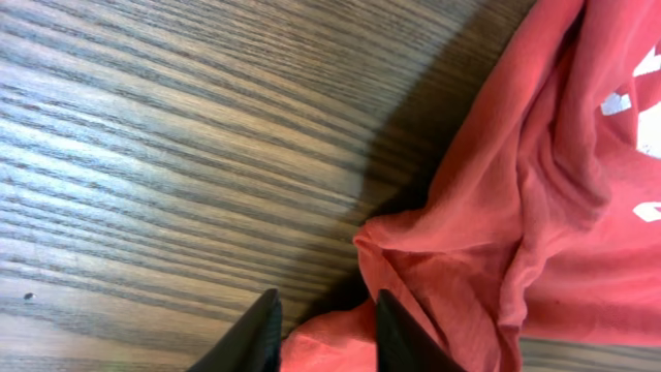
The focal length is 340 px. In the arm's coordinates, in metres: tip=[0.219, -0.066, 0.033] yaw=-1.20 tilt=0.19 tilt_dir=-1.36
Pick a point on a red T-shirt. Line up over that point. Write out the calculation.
Red T-shirt: pixel (524, 257)
Spot straight below the gripper: (307, 214)
Offset right in the image ≈ 0.095 m
Offset up in the image ≈ -0.022 m
Image right, in the arm's axes = (cos(yaw), sin(yaw)) = (cos(-1.20), sin(-1.20)) = (0.362, -0.932)
Image up, in the arm's axes = (-sin(yaw), cos(yaw)) = (0.932, 0.362)
Move = offset right * image right + offset up * image up = 0.095 * (0.362, -0.932) + (-0.022) * (0.932, 0.362) = (0.014, -0.097) m
New position = tip + move = (0.219, -0.066) + (0.014, -0.097) = (0.233, -0.163) m
Length of the move = sqrt(0.014^2 + (-0.097)^2) = 0.098 m
Lined up before the move (within 0.02 m)? 0.098 >= 0.02, so no
